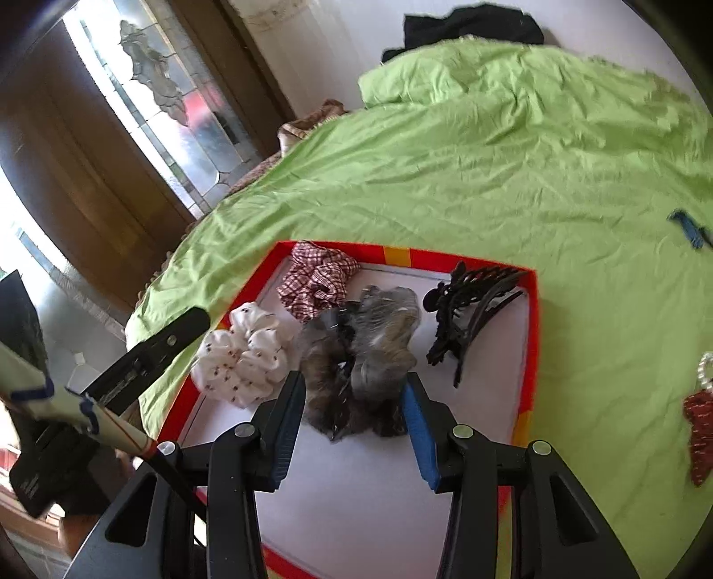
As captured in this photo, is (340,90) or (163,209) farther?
(340,90)

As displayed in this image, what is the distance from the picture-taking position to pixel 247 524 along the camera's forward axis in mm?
41

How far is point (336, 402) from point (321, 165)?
43.1 centimetres

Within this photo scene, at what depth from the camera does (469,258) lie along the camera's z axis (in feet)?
0.658

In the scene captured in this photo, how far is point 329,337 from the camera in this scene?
5.80 inches

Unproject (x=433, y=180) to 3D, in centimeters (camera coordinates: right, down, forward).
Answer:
(10.7, -16.7, 32.1)

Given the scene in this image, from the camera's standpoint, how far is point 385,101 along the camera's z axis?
483 millimetres

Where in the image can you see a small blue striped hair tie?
[689, 230]

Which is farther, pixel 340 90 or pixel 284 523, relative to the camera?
pixel 340 90

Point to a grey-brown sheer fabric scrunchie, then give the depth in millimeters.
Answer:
(361, 352), 132 millimeters

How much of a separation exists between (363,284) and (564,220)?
23.6cm

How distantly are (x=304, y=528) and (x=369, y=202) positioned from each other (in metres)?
0.342

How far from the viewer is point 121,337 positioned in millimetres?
706

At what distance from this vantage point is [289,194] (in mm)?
401

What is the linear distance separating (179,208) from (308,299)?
83.9cm

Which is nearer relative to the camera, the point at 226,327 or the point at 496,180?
the point at 226,327

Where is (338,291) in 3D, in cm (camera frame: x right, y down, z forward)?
(-1.0, -1.2, 21.2)

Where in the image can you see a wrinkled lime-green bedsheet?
(490,156)

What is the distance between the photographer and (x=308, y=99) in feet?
2.959

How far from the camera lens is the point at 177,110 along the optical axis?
1.955 feet
